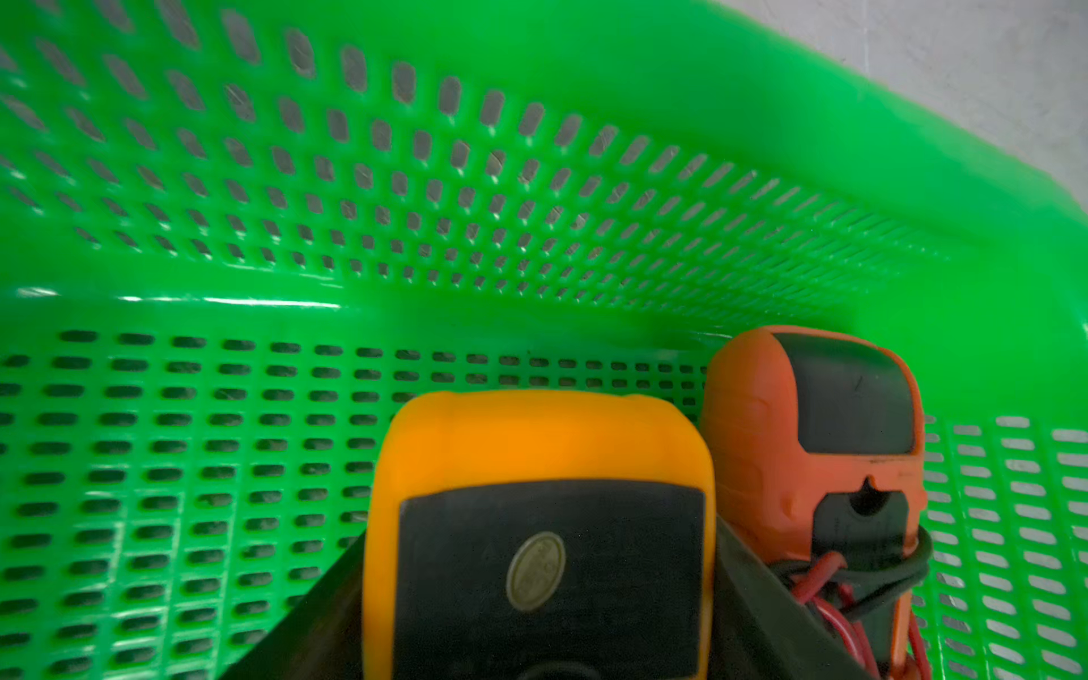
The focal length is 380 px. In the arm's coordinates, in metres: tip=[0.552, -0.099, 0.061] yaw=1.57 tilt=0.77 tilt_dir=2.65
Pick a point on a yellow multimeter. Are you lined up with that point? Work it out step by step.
Yellow multimeter: at (542, 530)
Spot straight below the gripper: (543, 539)
Offset right in the picture ≈ -0.013 m
Offset up in the picture ≈ 0.011 m
Picture right, in the arm's axes = (cos(yaw), sin(yaw)) = (cos(1.57), sin(1.57)) = (0.001, 1.000)
Picture up, in the arm's axes = (-sin(yaw), cos(yaw)) = (-1.000, 0.001)
Move = offset right × picture right + offset up × picture up = -0.013 × (0.001, 1.000) + 0.011 × (-1.000, 0.001) = (-0.011, -0.013) m
New position = tip + move = (0.552, -0.099) + (-0.011, -0.013) = (0.541, -0.112) m
Length of the move = √((-0.011)² + (-0.013)²) = 0.017 m
Lined up (within 0.02 m)? 0.017 < 0.02, so yes
